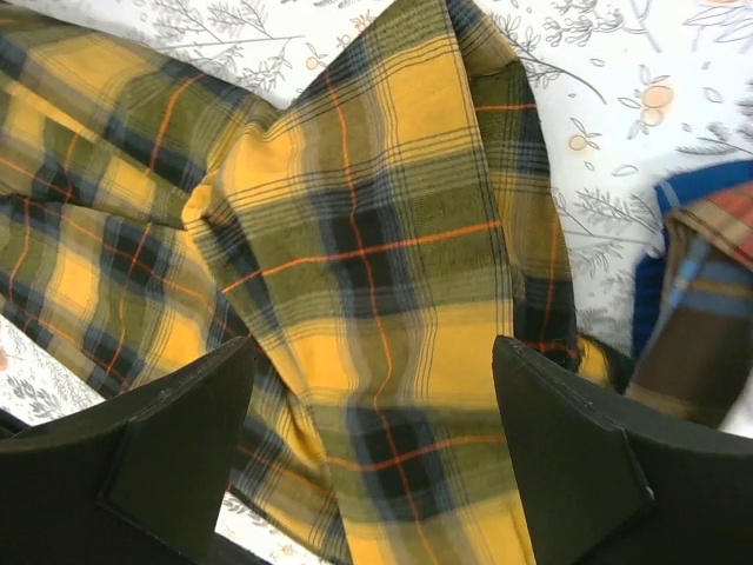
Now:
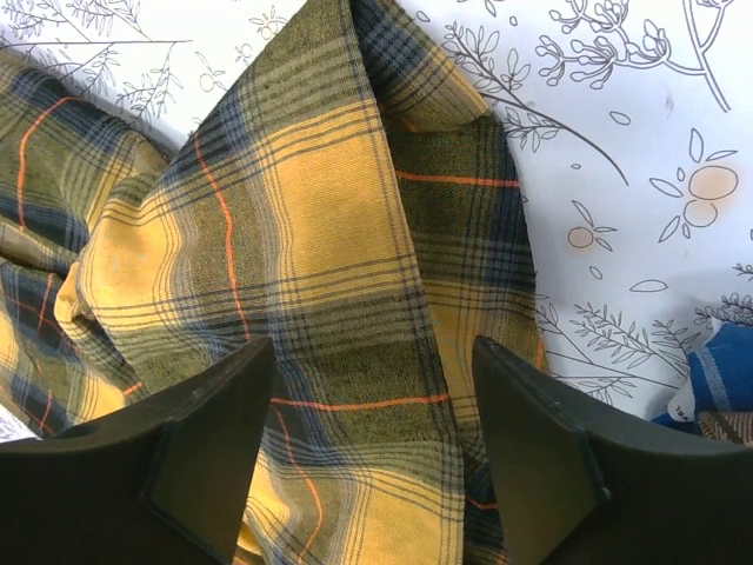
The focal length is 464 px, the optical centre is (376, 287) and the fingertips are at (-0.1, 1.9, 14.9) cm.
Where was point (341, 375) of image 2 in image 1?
[427, 213]
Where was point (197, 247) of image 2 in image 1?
[319, 143]
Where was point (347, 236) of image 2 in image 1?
[436, 114]
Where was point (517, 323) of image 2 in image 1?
[538, 201]
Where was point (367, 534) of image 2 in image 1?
[433, 364]
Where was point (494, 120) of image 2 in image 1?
[520, 64]
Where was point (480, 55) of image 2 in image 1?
[508, 31]
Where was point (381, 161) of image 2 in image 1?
[459, 68]
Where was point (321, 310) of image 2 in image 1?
[416, 164]
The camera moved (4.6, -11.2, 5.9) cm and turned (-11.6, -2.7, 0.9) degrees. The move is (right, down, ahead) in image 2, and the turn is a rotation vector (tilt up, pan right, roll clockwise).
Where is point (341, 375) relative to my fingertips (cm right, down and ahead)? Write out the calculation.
In image 1: (427, 213)
Lens distortion: small
Corrected for the turn = (427, 213) rotated by (11.6, 2.7, -0.9) degrees = (451, 110)
Parallax in y = 110 - 375 = -265 px
Pixels from centre = 110 - 287 = -177 px
Depth = (focal length × move down - pixels from centre × move ahead) / parallax = (464 × (-11.2) - (-177) × 5.9) / (-265) = (-5196.8 - (-1044.3)) / (-265) = -4152.5 / (-265) = 15.7 cm
Right of the camera = (x - centre x) × depth / focal length = (341 - 376) × 15.7 / 464 = -1.2 cm
Down from the camera = (y - centre y) × depth / focal length = (375 - 287) × 15.7 / 464 = 3.0 cm
Offset = (right, down, depth) - fingertips = (-1.2, 3.0, 15.7) - (-0.1, 1.9, 14.9) = (-1.1, 1.1, 0.8) cm
Between the fingers? maybe
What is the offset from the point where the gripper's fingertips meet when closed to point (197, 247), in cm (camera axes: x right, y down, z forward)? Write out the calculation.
In image 1: (319, 143)
Lens distortion: small
Corrected for the turn = (319, 143) rotated by (11.6, 2.7, -0.9) degrees = (334, 33)
Parallax in y = 33 - 247 = -214 px
Pixels from centre = 33 - 287 = -254 px
Depth = (focal length × move down - pixels from centre × move ahead) / parallax = (464 × (-11.2) - (-254) × 5.9) / (-214) = (-5196.8 - (-1498.6)) / (-214) = -3698.2 / (-214) = 17.3 cm
Right of the camera = (x - centre x) × depth / focal length = (197 - 376) × 17.3 / 464 = -6.7 cm
Down from the camera = (y - centre y) × depth / focal length = (247 - 287) × 17.3 / 464 = -1.5 cm
Offset = (right, down, depth) - fingertips = (-6.7, -1.5, 17.3) - (-0.1, 1.9, 14.9) = (-6.6, -3.4, 2.4) cm
Between the fingers? no
